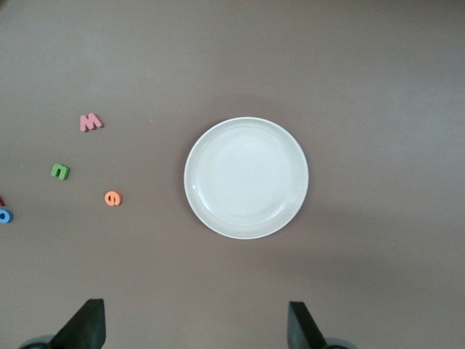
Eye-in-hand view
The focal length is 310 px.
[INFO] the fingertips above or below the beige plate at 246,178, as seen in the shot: below
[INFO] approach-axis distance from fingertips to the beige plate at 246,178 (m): 0.363
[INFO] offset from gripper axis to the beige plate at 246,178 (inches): 2.3 to the right, 1.8 up
